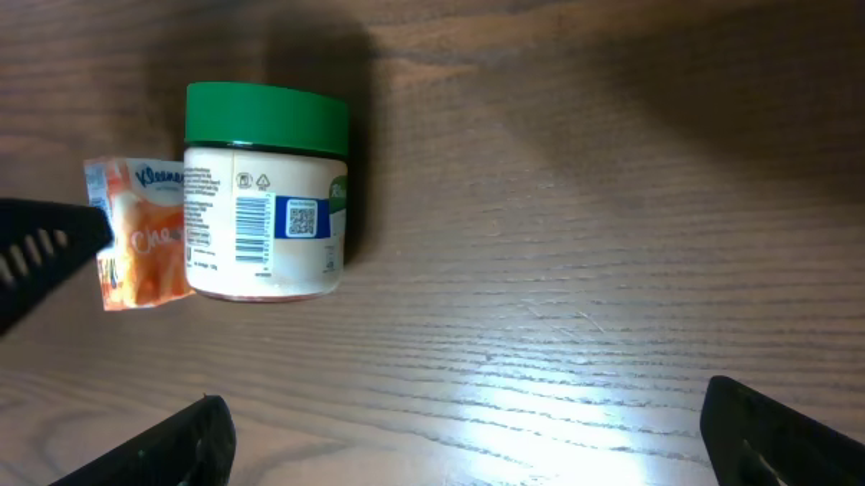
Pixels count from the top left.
The packet at (132, 184), the barcode at (253, 207): which is nearer to the fingertips? The barcode
